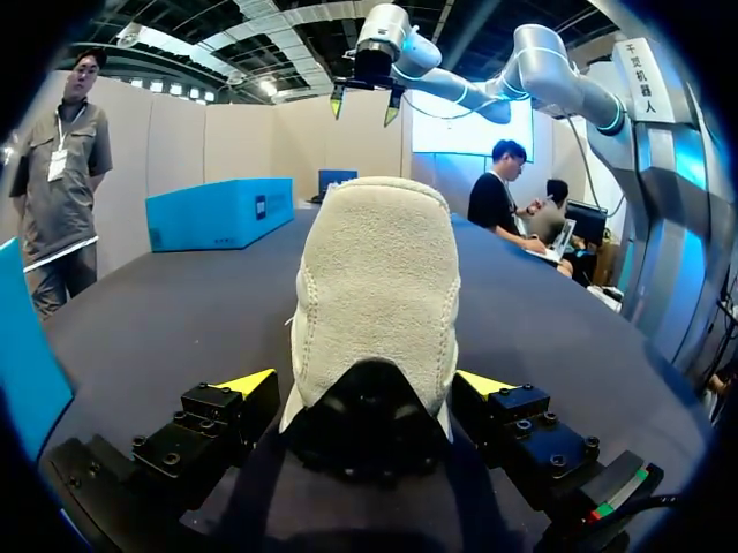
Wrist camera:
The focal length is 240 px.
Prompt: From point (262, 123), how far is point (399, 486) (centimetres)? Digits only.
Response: 309.2

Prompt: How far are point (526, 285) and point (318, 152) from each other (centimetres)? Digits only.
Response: 249.1

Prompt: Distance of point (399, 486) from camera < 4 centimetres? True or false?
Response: false

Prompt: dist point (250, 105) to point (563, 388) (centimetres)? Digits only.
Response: 315.3

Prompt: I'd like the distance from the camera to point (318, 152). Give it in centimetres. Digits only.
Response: 226.3

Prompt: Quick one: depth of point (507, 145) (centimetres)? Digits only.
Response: 117.4

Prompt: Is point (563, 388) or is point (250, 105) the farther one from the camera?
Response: point (250, 105)

